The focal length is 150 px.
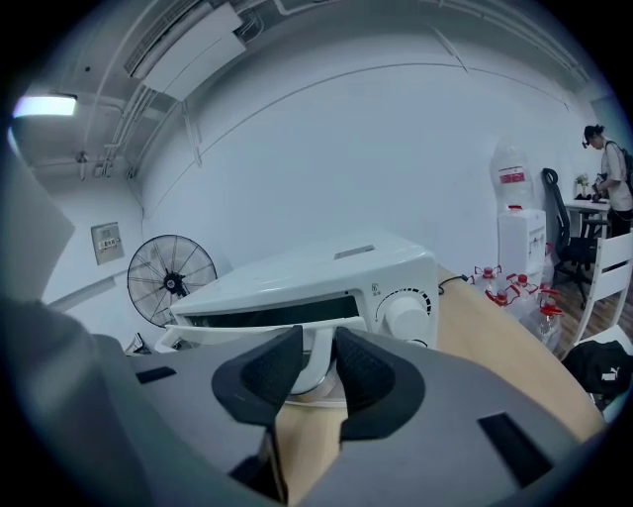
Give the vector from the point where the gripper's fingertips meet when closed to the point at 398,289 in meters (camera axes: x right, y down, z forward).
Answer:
(0.077, -0.022, 0.014)

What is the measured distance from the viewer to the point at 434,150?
72.0 centimetres

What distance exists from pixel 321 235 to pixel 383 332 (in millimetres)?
898

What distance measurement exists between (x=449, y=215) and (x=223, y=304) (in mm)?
1216

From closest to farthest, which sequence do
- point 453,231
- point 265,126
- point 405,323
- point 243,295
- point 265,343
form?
point 265,343, point 405,323, point 243,295, point 453,231, point 265,126

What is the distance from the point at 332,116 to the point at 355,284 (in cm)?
120.8

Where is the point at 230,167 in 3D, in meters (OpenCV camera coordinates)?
(-0.740, -0.731, 1.053)

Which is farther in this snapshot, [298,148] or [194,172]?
[194,172]

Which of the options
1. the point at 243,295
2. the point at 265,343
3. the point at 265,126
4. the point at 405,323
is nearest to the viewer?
the point at 265,343

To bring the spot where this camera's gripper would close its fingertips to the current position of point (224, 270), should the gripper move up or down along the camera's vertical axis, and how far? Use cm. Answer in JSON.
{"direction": "down", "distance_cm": 10.3}

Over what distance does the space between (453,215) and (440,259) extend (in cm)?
31.6

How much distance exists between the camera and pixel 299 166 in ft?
3.091

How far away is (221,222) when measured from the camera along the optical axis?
3.833ft

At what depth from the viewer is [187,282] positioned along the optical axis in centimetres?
102.0

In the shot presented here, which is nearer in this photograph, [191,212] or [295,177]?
[295,177]

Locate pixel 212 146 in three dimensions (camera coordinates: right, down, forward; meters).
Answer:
(-1.016, -1.035, 1.060)

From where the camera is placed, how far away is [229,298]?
0.167 metres

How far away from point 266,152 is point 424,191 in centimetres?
114.9

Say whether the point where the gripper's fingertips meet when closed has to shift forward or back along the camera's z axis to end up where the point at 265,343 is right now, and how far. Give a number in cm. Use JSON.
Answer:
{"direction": "back", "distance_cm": 2.6}

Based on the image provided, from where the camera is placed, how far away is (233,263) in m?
1.223

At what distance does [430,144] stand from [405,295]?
3.876 feet

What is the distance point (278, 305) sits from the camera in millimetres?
151

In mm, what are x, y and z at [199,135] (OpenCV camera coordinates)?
(-1265, -1265, 1074)

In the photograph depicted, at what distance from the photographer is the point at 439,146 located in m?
0.703

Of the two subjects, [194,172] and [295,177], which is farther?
[194,172]

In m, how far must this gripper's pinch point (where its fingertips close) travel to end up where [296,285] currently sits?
0.045

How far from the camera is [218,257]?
125.4 cm
